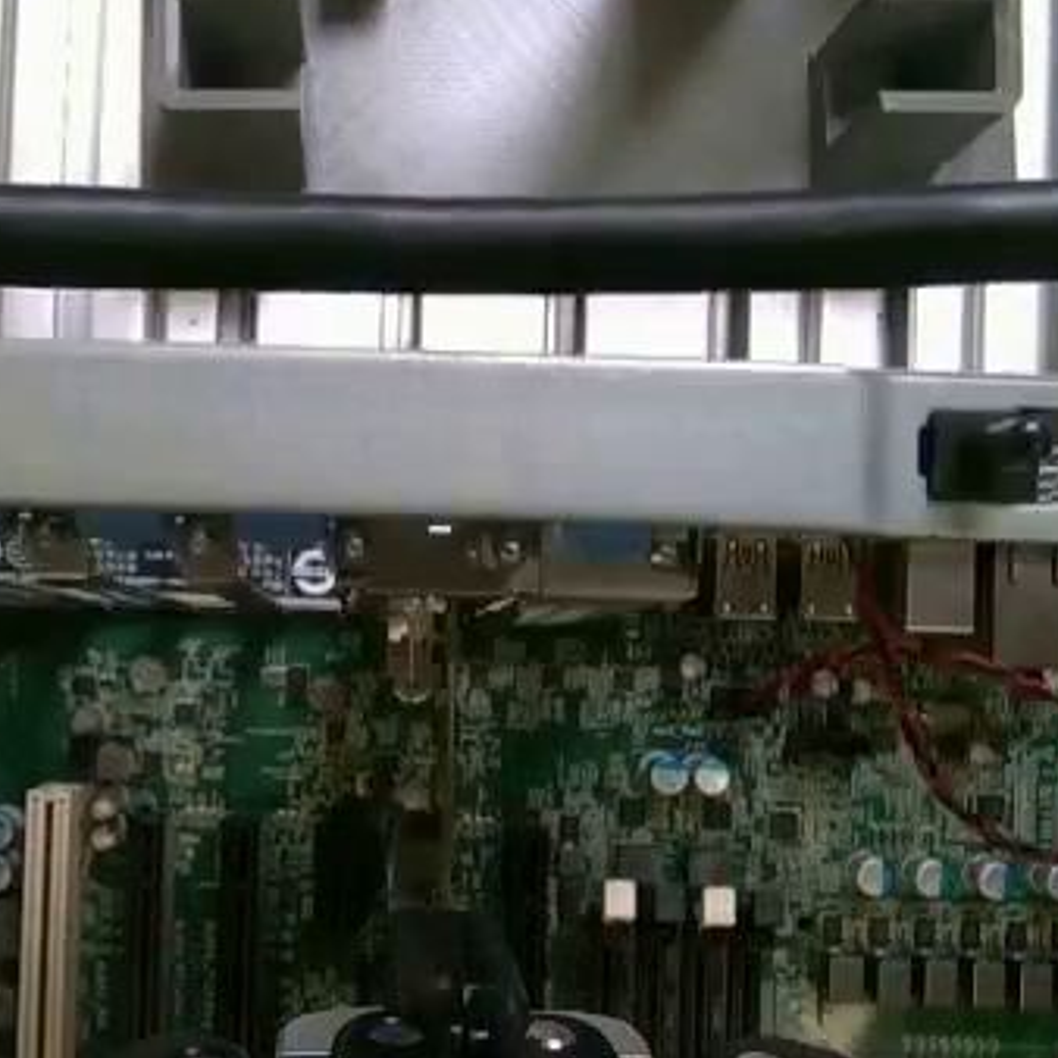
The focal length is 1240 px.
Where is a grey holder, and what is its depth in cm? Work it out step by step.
Location: (918, 67)
Opposite edges: (809, 78), (1018, 78)
Span in the image = 1018 - 809 = 209 px
Physical span ≈ 4.8 cm
Distance = focal length * physical span / span in the image = 1240 * 4.8 / 209 = 28.5 cm
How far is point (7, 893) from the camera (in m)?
0.27
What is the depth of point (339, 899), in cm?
27.0
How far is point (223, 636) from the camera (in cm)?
27.4
